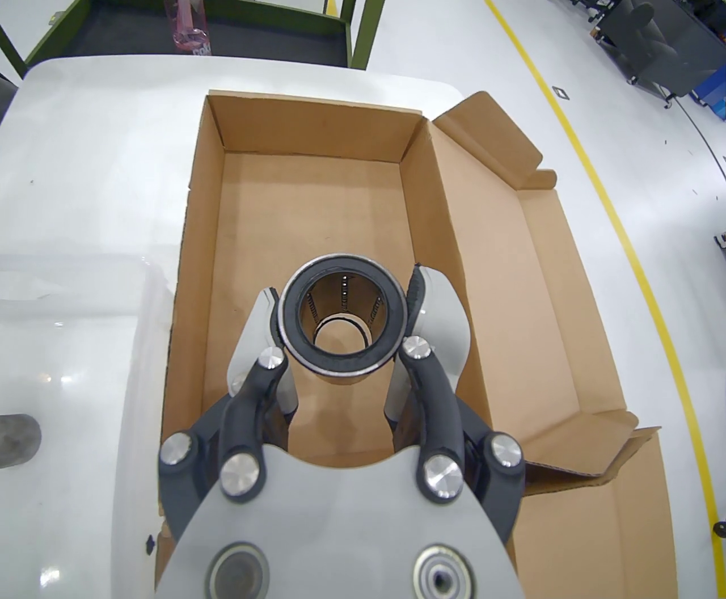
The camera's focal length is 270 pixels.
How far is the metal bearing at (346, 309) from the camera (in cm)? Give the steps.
Real span: about 5.1 cm
Opposite edges: (309, 370), (376, 262)
Span in the image = sqrt((376 - 309)^2 + (370 - 262)^2) = 127 px
Depth = focal length * real span / span in the image = 270 * 5.1 / 127 = 10.8 cm
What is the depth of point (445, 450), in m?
0.06
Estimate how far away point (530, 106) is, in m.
1.55
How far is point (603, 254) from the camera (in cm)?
126.7
